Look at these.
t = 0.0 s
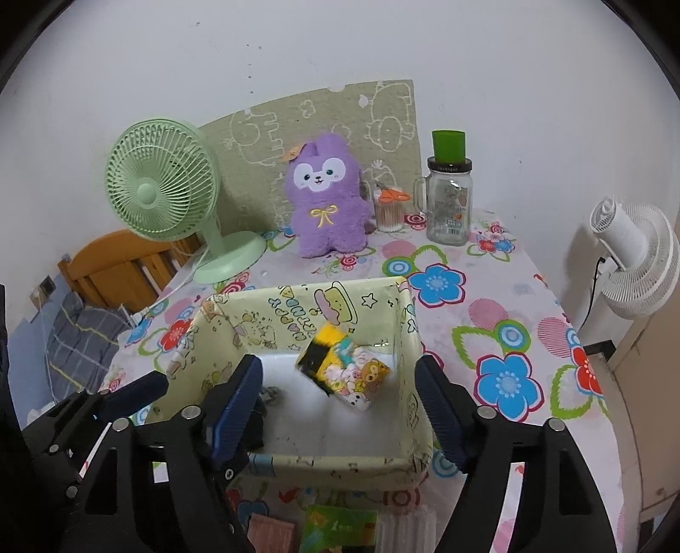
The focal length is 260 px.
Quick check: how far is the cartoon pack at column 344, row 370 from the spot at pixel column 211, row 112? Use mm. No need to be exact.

544 mm

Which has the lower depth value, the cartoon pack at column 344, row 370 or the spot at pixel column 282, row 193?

The cartoon pack at column 344, row 370

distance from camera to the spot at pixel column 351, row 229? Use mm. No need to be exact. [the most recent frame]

415 mm

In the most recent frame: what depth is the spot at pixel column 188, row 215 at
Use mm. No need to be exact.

346 mm

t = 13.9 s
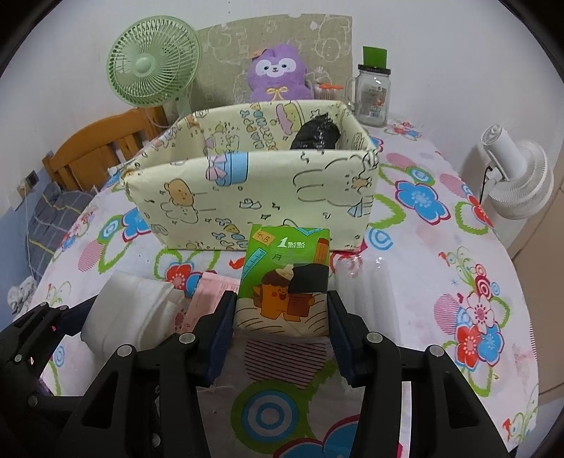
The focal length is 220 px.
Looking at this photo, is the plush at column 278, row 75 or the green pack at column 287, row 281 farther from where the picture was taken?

The plush

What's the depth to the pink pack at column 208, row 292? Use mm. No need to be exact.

163 mm

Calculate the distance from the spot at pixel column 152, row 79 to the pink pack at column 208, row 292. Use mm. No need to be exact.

415 mm

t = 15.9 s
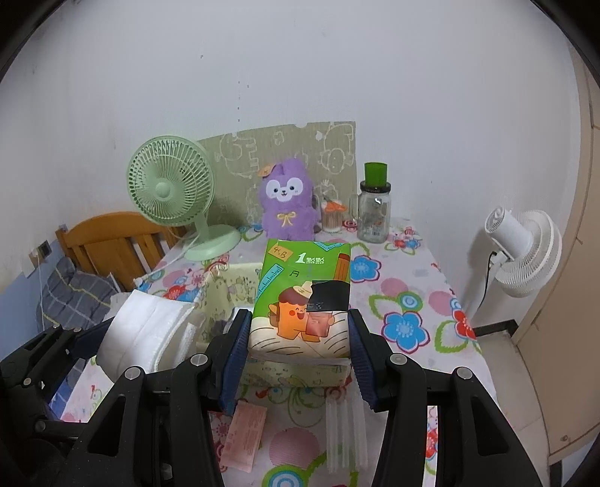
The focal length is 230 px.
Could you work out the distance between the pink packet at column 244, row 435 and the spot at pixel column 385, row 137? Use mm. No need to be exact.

669 mm

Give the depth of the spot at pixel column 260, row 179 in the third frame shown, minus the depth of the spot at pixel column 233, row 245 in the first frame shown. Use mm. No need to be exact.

108 mm

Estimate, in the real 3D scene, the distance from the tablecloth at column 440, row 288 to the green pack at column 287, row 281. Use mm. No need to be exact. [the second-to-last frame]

145 mm

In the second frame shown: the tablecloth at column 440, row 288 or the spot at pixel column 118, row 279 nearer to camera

The spot at pixel column 118, row 279

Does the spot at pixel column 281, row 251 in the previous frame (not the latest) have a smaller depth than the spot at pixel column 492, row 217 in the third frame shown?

Yep

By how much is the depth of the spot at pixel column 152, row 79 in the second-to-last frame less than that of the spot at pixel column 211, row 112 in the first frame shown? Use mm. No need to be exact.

128 mm

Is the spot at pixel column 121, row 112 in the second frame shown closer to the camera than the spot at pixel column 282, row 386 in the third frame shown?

Nope

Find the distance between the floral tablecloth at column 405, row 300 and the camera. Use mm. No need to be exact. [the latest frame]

370 mm

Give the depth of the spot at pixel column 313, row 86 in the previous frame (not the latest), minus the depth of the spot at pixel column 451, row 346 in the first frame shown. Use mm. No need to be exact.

157 mm

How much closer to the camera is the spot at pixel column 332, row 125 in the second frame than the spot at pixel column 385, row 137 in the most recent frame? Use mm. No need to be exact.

329 mm

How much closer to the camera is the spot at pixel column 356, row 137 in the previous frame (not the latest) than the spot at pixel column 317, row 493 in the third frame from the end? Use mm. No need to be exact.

26 mm

